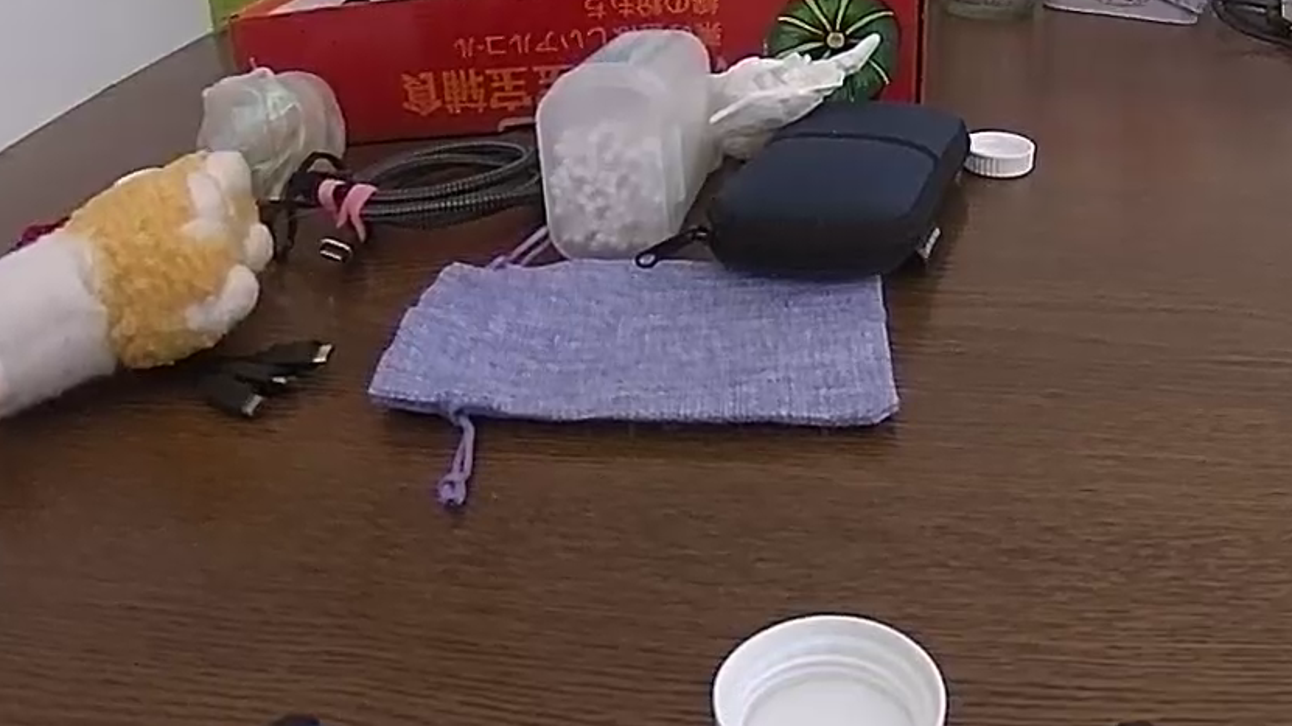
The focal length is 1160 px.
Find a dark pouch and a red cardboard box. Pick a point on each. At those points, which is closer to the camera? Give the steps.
Dark pouch: at (852, 185), depth ≈ 36.4 cm
Red cardboard box: at (437, 31), depth ≈ 47.7 cm
Compare the depths: 36.4 < 47.7
Closer to the camera: dark pouch
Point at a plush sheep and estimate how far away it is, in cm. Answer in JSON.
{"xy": [153, 269], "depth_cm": 31.5}
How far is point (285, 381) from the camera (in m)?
0.332
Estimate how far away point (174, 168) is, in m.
0.329
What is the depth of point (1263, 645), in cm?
22.6
